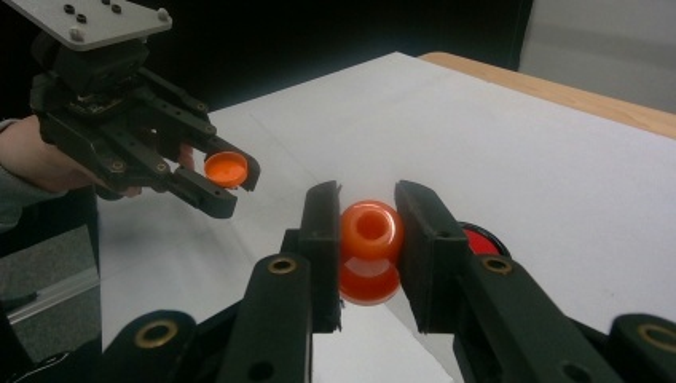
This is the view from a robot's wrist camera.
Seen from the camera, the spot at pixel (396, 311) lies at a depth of 22.0 cm.
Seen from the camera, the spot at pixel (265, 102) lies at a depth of 49.6 cm.
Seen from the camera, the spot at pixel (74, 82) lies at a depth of 18.5 cm.
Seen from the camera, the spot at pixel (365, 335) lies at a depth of 21.0 cm.
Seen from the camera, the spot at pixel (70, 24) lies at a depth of 16.3 cm.
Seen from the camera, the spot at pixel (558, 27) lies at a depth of 144.0 cm.
